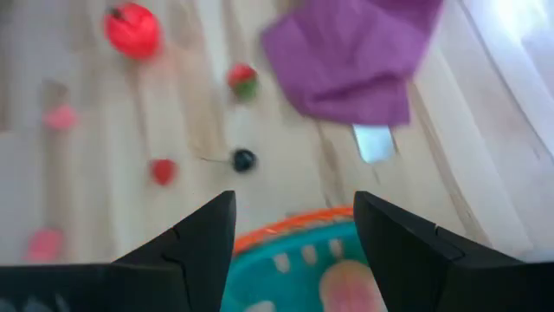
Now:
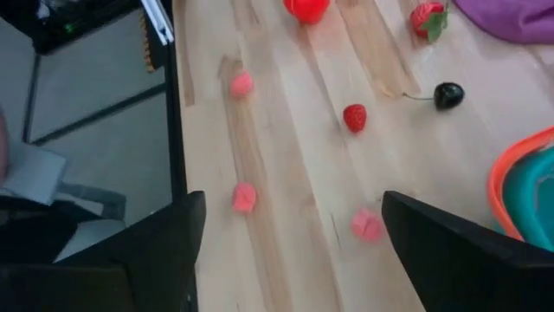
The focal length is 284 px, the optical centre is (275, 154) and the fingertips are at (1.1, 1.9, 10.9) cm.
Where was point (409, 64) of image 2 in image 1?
[223, 120]
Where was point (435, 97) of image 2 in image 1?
[233, 161]
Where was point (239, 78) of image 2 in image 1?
[60, 109]
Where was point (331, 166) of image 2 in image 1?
[138, 214]
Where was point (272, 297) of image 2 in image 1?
out of view
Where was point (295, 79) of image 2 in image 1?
[118, 119]
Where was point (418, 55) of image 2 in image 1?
[233, 112]
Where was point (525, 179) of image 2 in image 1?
[229, 272]
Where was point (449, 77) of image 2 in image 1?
[253, 139]
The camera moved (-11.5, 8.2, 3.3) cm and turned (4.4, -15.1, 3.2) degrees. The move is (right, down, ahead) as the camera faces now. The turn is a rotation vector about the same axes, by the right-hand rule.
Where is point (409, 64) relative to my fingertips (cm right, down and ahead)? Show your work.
Match in image 1: (223, 120)
Lens distortion: small
Corrected for the turn = (223, 120) rotated by (-4.4, 15.1, -3.2) degrees = (297, 143)
Disparity in x = 297 - 409 = -112 px
Pixels from centre = 297 - 275 = 22 px
Depth = (focal length · move right - pixels from centre · move ahead) / disparity = (284 · (-11.5) - 22 · 3.3) / (-112) = (-3266 - 72.6) / (-112) = -3338.6 / (-112) = 29.8 cm
Right of the camera ≈ 14.2 cm
Down from the camera ≈ -9.5 cm
From the fingertips = (right, down, depth) - fingertips = (14.2, -9.5, 29.8) - (1.1, 1.9, 10.9) = (13.1, -11.4, 18.9) cm
Would the fingertips close on that exact spot? no
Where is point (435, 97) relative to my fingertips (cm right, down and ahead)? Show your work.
Match in image 1: (233, 161)
Lens distortion: small
Corrected for the turn = (233, 161) rotated by (-4.4, 15.1, -3.2) degrees = (309, 183)
Disparity in x = 309 - 435 = -126 px
Pixels from centre = 309 - 275 = 34 px
Depth = (focal length · move right - pixels from centre · move ahead) / disparity = (284 · (-11.5) - 34 · 3.3) / (-126) = (-3266 - 112.2) / (-126) = -3378.2 / (-126) = 26.8 cm
Right of the camera ≈ 15.3 cm
Down from the camera ≈ -5.4 cm
From the fingertips = (right, down, depth) - fingertips = (15.3, -5.4, 26.8) - (1.1, 1.9, 10.9) = (14.2, -7.3, 15.9) cm
Would the fingertips close on that exact spot? no
